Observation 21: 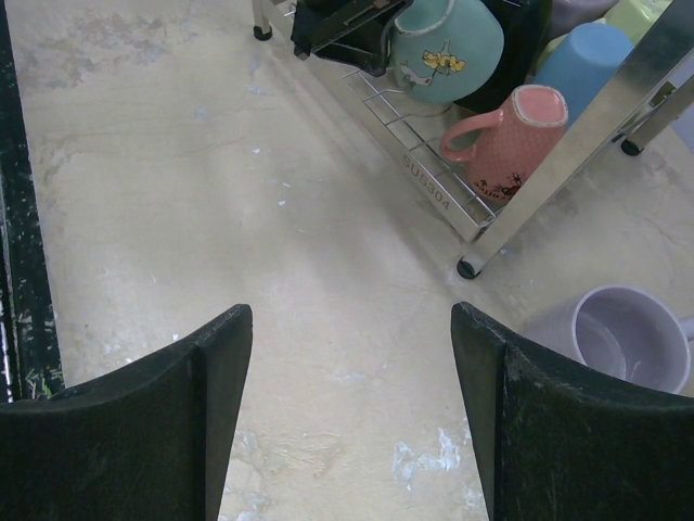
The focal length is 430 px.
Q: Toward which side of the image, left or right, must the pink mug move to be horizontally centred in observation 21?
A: Left
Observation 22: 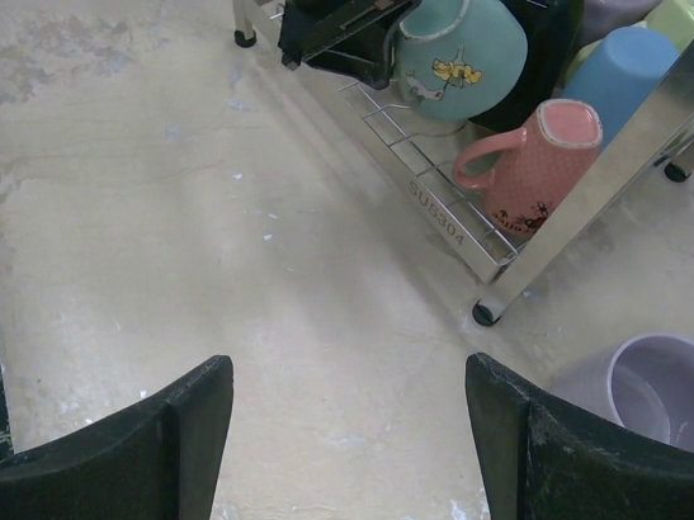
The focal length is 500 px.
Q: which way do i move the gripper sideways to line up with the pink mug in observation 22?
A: Right
